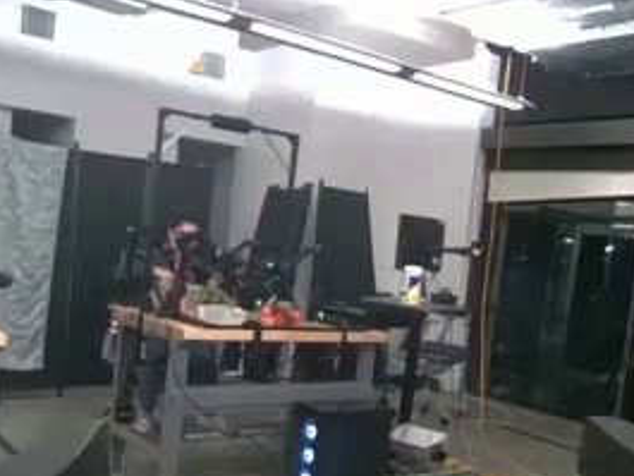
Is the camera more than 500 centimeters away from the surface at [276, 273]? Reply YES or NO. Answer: NO
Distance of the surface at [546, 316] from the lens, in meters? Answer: It's about 5.805 meters away.
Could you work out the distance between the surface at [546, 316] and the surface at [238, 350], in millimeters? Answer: Approximately 2874 millimeters.
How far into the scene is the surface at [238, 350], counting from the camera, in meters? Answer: About 3.841 meters.
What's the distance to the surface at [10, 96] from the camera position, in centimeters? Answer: Depth: 515.9 centimeters.
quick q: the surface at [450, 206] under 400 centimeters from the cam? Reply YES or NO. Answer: NO
